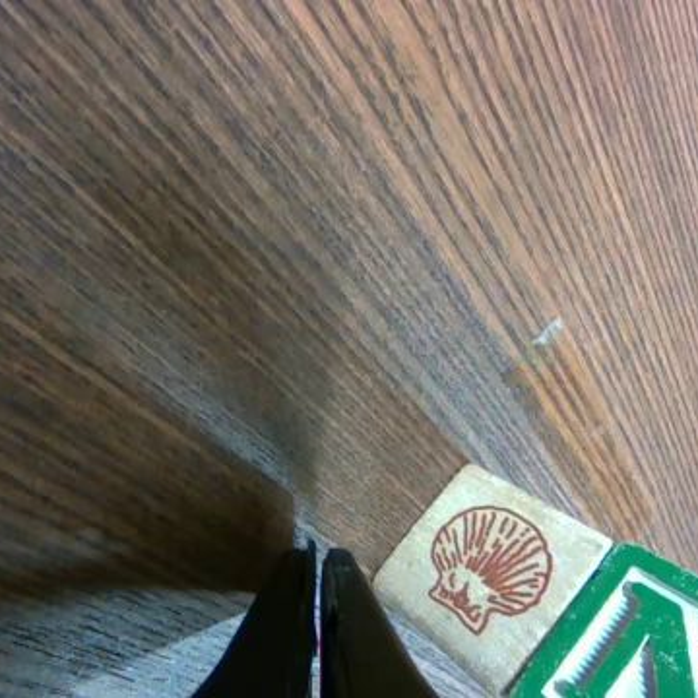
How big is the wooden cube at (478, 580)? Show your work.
Physical size ≈ 2.9 cm
Edges: (434, 642), (537, 501)
Apparent size = sqrt((537 - 434)^2 + (642 - 501)^2) = 175 px
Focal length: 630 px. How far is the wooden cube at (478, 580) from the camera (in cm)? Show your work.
Depth = focal length * physical size / apparent size = 630 * 2.9 / 175 = 10.4 cm
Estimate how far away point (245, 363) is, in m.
0.09
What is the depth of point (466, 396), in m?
0.12
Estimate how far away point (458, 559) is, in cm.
10.8
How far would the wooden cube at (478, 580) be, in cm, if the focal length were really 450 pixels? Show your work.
Depth = focal length * physical size / apparent size = 450 * 2.9 / 175 = 7.5 cm
